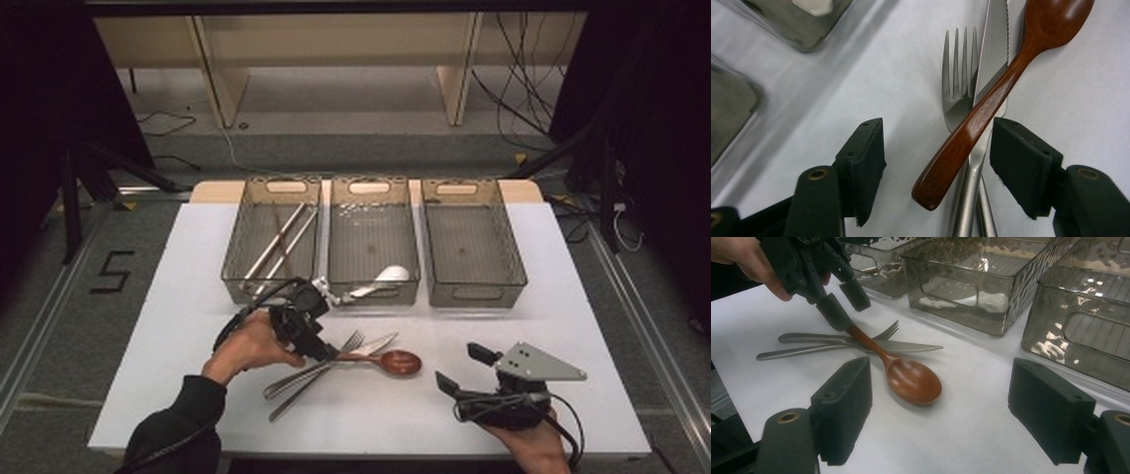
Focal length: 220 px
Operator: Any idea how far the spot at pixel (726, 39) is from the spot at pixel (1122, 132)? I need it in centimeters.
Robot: 26.1 cm
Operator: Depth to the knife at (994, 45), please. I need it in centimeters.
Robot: 12.8 cm
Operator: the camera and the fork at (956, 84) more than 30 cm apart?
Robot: no
